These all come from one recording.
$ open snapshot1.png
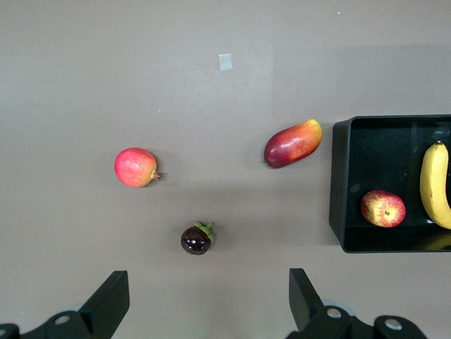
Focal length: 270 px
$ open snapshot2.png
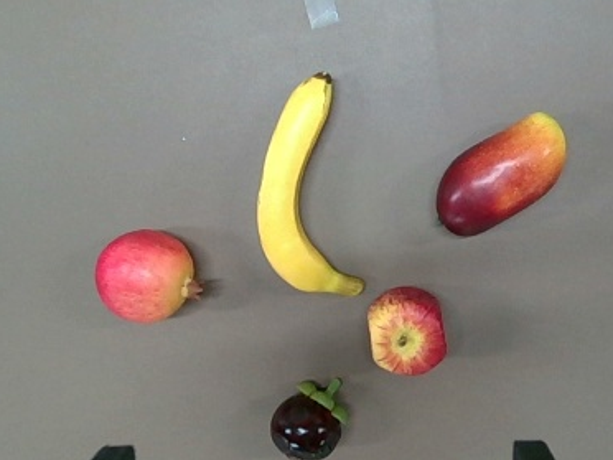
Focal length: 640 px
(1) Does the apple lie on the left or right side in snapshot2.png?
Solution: right
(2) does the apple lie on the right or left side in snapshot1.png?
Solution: right
